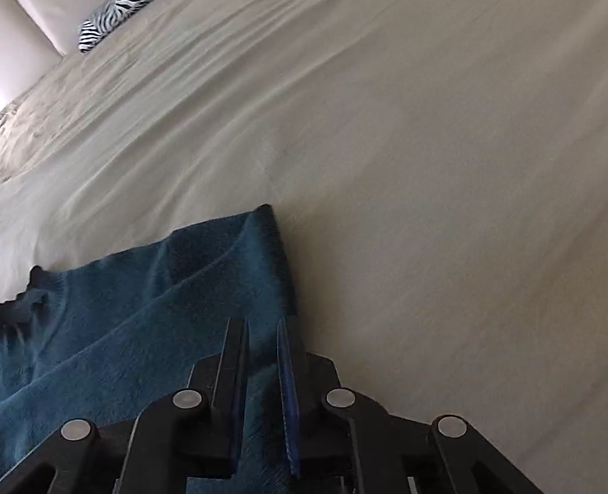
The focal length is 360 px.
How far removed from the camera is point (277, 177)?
0.20m

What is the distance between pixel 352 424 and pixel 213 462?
0.087ft

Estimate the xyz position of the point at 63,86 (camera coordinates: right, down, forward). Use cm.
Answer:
(-69.4, -47.0, 82.3)

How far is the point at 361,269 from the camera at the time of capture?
162mm

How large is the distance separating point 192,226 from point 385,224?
0.11 meters

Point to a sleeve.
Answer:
(266, 256)

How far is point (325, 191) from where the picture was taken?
0.19 meters

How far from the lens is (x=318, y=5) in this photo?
0.31 m

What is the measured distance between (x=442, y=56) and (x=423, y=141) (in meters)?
0.07

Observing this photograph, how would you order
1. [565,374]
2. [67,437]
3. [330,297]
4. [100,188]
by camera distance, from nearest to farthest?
1. [67,437]
2. [565,374]
3. [330,297]
4. [100,188]

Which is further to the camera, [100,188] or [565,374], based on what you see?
[100,188]

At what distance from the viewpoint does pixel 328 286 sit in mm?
163

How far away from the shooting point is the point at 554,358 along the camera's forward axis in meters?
0.11

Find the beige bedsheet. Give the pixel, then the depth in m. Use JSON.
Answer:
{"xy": [448, 150], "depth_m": 0.171}

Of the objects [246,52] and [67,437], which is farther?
[246,52]

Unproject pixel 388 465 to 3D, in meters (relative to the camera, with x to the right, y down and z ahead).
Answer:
(0.015, 0.036, 0.052)

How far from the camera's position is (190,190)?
0.22 meters

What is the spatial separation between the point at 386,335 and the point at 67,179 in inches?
14.31

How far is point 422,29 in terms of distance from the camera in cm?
22.2
